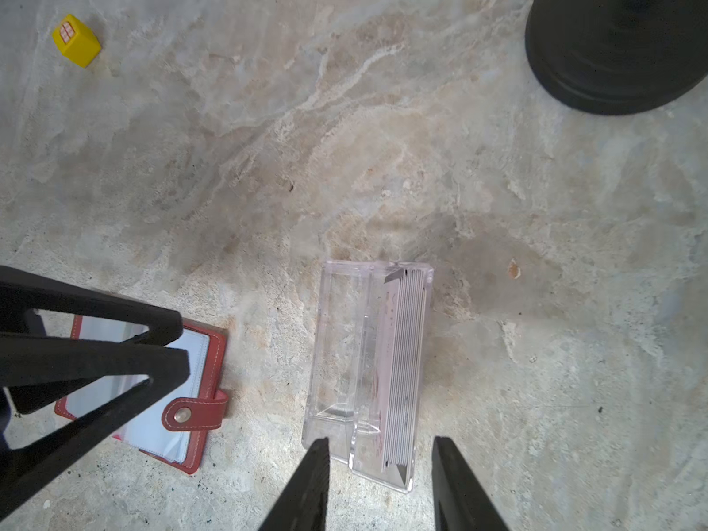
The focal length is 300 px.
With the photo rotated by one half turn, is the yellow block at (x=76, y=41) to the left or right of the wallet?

Right

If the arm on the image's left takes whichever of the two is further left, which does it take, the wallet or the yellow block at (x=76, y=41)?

The yellow block

